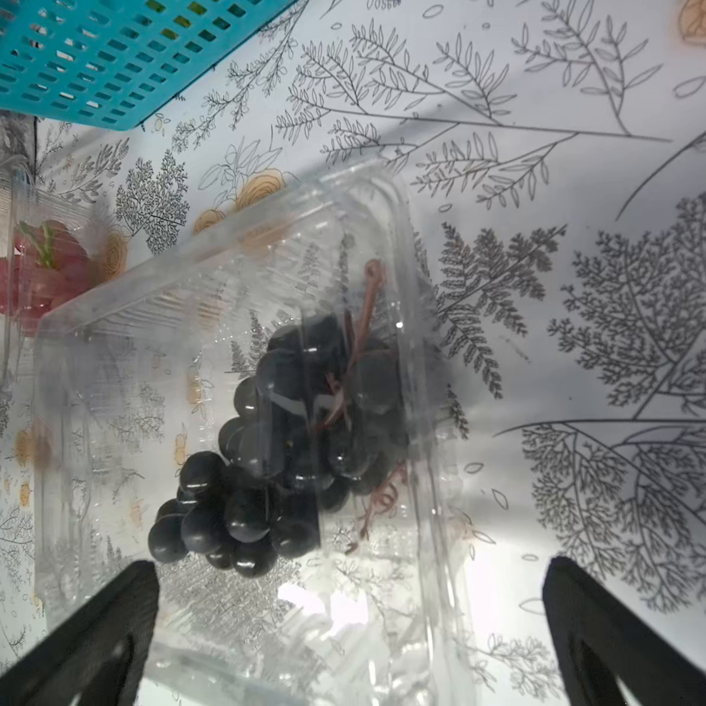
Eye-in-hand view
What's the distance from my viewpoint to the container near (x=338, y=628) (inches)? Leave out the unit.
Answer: 6.6
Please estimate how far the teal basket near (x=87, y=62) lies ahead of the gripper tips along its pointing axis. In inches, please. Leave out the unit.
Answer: 6.9
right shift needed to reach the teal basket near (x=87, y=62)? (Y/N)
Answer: N.
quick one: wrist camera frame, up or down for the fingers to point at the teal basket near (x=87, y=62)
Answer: up
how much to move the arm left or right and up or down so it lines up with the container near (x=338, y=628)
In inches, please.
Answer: left by 0.2, down by 3.3
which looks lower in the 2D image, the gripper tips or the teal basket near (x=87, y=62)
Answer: The gripper tips.
